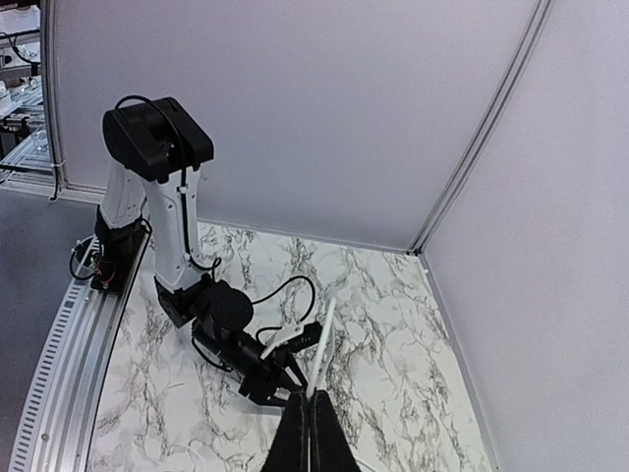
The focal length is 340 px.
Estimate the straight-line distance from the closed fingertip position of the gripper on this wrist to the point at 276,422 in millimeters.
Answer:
473

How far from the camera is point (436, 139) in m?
0.77

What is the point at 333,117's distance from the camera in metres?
0.72

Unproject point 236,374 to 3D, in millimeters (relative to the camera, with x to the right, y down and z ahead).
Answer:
(-119, 239, 537)

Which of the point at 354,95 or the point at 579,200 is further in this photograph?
the point at 354,95

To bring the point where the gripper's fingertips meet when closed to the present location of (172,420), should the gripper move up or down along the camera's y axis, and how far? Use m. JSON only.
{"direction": "down", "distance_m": 0.236}

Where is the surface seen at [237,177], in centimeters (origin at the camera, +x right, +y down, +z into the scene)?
(-16.6, -13.5, 79.9)

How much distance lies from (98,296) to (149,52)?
49.7 cm

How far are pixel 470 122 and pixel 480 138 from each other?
0.158 feet

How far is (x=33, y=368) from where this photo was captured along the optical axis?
0.41 metres

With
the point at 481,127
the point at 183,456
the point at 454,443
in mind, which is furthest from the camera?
the point at 481,127

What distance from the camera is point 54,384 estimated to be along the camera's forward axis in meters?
0.41

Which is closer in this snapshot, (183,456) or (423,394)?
(183,456)

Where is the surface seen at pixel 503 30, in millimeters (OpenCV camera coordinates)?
(448, -459, 584)

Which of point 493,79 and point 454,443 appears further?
point 493,79

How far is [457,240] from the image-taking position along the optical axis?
0.81 meters

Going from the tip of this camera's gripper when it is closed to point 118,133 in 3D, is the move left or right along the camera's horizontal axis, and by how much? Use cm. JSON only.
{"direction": "left", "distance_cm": 21.6}

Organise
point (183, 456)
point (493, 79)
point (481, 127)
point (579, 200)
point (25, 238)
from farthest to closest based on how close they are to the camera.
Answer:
point (481, 127) → point (493, 79) → point (25, 238) → point (579, 200) → point (183, 456)

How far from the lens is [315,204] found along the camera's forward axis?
87.1cm

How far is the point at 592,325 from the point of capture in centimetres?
40.1

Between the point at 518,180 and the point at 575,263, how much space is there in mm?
235

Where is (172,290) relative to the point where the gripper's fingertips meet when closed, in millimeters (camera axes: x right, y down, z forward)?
(-183, 25, 339)

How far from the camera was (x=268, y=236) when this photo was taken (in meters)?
0.82

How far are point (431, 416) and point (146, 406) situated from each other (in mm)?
512

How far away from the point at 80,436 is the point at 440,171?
0.96 metres

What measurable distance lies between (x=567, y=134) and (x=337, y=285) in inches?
23.30

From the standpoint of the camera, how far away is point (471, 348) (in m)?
0.68
